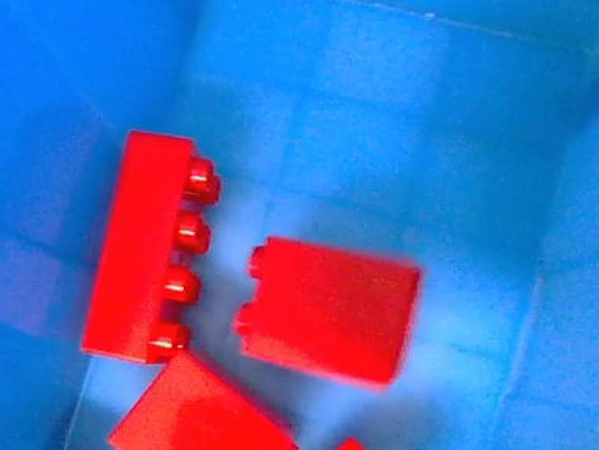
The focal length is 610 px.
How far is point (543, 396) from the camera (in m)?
0.156
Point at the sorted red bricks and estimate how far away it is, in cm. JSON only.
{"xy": [147, 248], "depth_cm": 16.9}
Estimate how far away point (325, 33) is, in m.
0.201
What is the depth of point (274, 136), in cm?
20.0
